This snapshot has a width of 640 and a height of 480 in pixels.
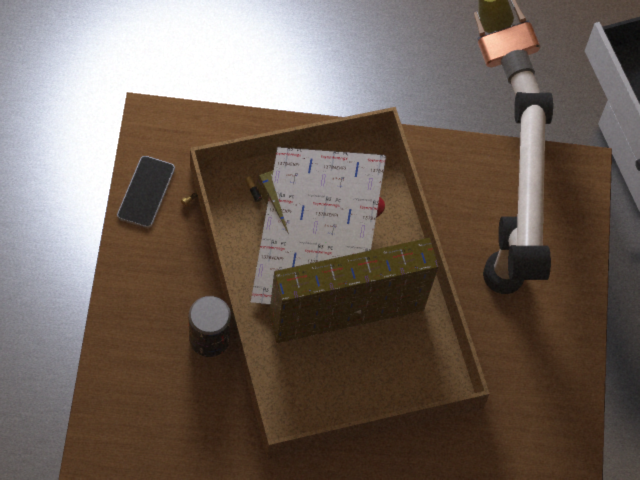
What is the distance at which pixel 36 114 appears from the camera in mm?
4204

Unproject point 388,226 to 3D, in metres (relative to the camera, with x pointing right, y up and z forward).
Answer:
(0.129, 0.025, 3.285)

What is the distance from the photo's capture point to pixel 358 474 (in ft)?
10.062

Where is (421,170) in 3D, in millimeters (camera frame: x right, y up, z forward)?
(194, 133, 3346)

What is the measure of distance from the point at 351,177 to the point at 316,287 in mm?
286

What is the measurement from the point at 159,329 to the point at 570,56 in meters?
1.635

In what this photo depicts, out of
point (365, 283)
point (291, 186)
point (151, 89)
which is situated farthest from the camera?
point (151, 89)

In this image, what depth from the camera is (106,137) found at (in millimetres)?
4188

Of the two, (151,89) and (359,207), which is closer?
(359,207)

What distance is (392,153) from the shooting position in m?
3.355

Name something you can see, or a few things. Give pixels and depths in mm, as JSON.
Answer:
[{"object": "can", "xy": [209, 326], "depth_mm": 3056}]

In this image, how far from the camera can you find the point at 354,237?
316.0 centimetres

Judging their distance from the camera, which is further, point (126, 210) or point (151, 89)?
point (151, 89)

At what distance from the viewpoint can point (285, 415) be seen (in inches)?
122.23

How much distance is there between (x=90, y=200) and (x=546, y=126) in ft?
3.680

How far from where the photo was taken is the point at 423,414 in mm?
3075

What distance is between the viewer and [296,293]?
9.798ft

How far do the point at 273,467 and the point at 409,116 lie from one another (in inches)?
55.98
